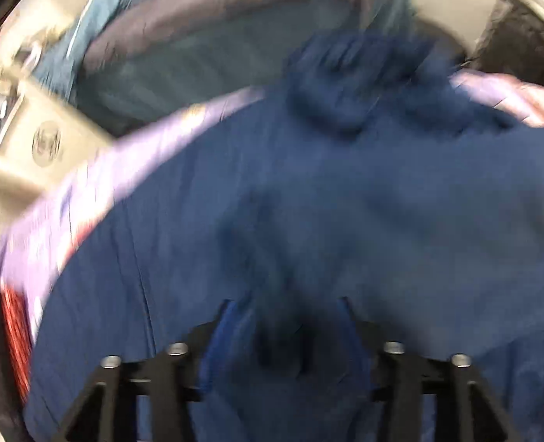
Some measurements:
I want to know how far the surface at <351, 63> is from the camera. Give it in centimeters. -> 20.7 cm
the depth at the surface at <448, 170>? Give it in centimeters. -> 18.1 cm
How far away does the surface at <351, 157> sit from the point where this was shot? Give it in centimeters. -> 20.0 cm
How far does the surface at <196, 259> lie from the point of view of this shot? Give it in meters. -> 0.192 m
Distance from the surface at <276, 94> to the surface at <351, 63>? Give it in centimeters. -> 9.0 cm
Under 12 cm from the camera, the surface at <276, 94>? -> no
